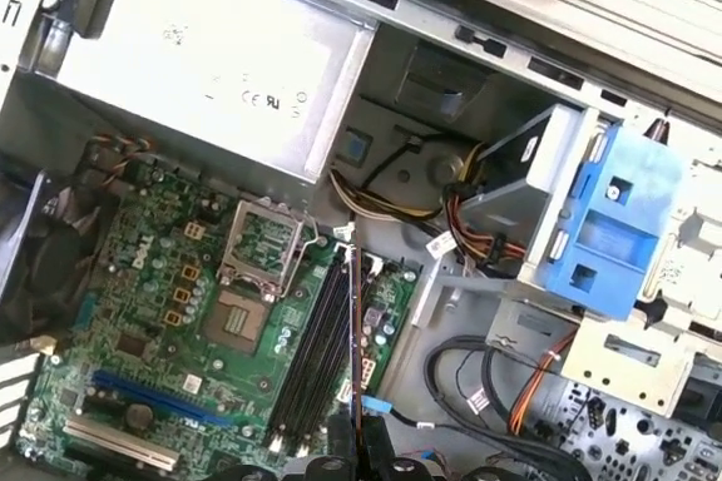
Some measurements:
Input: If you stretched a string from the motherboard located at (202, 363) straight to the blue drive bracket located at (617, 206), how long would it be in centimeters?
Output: 29.0
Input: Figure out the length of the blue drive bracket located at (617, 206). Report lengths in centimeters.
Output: 8.1
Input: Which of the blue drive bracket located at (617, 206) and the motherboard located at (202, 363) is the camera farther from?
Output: motherboard
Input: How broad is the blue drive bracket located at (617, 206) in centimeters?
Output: 4.5
